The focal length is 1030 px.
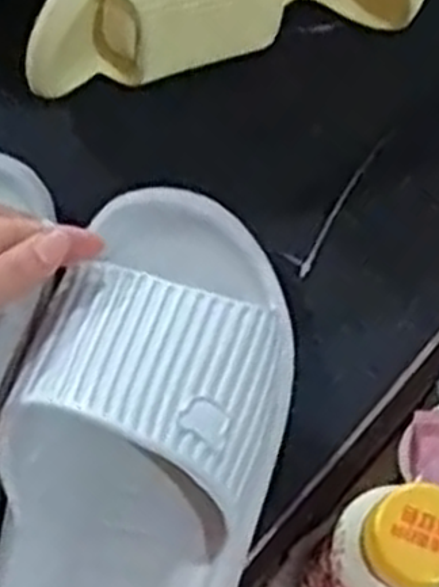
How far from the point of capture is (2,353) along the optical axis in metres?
0.433

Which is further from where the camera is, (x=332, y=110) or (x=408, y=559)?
(x=332, y=110)

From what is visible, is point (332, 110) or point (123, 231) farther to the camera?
point (332, 110)

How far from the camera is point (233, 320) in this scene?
45.3 cm

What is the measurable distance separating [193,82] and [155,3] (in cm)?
6.3

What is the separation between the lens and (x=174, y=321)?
1.453 feet

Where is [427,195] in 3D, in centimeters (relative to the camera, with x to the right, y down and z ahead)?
(10.7, -5.0, 53.2)

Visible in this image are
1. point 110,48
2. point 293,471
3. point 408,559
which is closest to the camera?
point 408,559

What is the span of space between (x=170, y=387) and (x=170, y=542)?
66 mm

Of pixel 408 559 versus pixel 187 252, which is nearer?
pixel 408 559

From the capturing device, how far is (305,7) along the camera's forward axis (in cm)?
57.7

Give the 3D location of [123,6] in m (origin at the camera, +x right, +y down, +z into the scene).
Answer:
(-0.045, -0.136, 0.492)

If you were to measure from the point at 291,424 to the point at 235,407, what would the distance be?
0.050 metres

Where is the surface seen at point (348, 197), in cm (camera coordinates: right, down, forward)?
(6.7, -4.9, 53.1)

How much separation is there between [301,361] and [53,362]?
0.128 meters

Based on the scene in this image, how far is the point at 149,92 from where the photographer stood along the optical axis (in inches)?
21.52

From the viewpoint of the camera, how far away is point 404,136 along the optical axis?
1.801 feet

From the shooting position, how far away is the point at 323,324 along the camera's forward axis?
50.0 centimetres

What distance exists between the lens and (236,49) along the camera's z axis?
1.769 ft

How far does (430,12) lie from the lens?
22.84 inches

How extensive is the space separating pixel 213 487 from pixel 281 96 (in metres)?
0.233

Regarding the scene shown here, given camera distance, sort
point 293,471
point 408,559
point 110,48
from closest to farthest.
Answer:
1. point 408,559
2. point 293,471
3. point 110,48

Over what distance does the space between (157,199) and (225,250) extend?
1.64 inches
